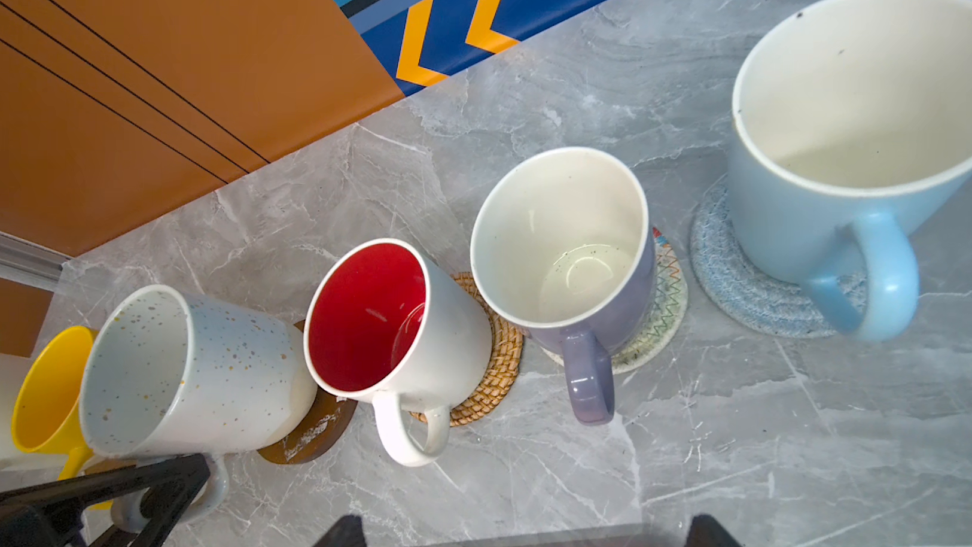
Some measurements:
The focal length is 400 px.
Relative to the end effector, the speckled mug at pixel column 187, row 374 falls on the left.
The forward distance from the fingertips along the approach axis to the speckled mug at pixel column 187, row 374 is 109mm.
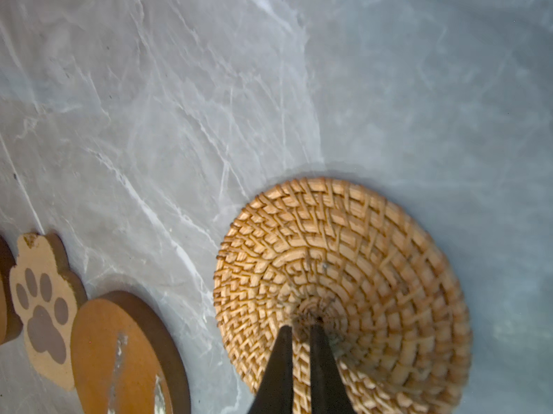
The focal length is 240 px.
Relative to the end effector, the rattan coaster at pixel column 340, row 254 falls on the right.
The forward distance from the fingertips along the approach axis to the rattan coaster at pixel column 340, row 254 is 9mm.
